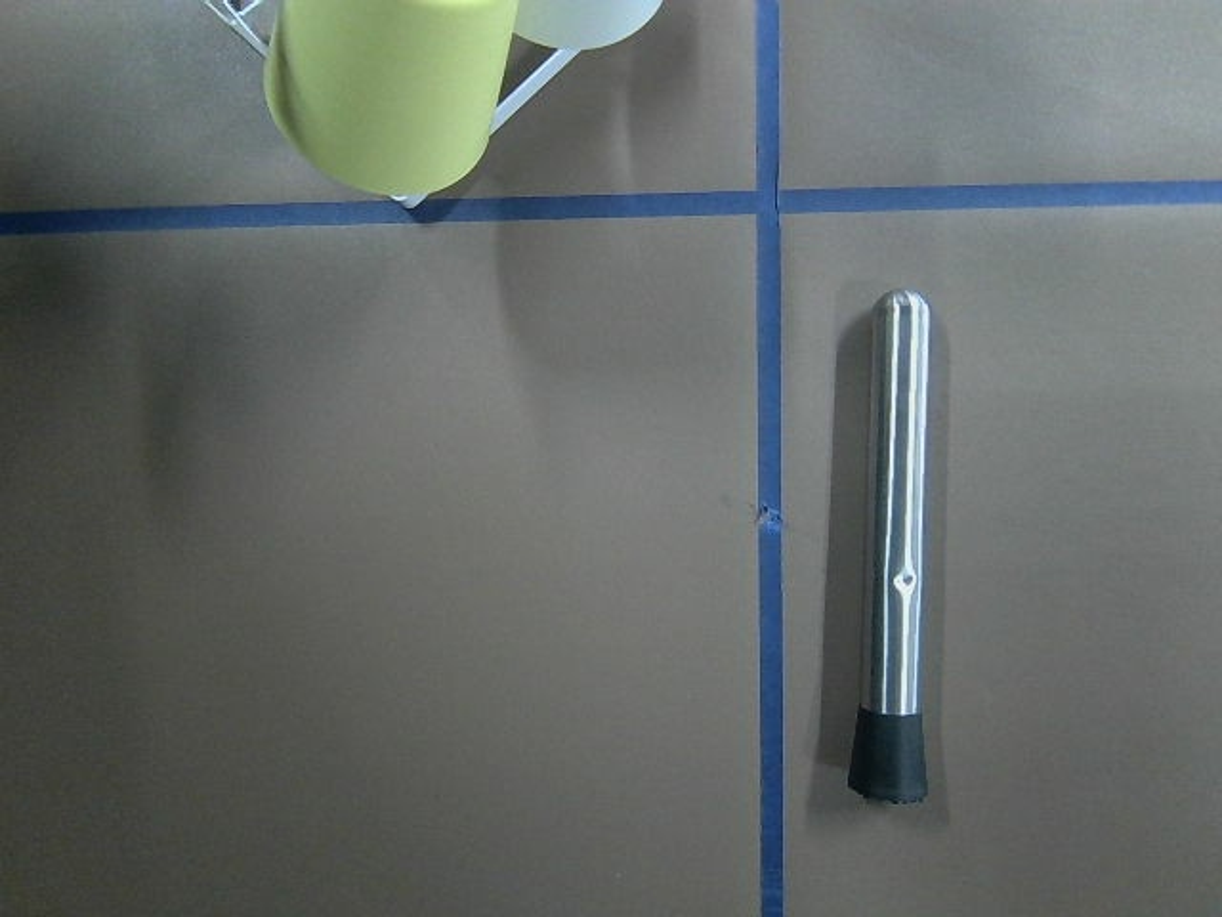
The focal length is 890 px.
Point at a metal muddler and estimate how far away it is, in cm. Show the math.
Position in the image: (888, 744)
Edges: (887, 799), (891, 293)
Apparent size = √((891 - 887)² + (799 - 293)²) = 506 px
Physical size ≈ 20.5 cm
Distance = focal length × physical size / apparent size = 890 × 20.5 / 506 = 36.1 cm
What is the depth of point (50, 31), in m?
0.39
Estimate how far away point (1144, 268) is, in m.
0.37
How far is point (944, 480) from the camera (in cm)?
37.8
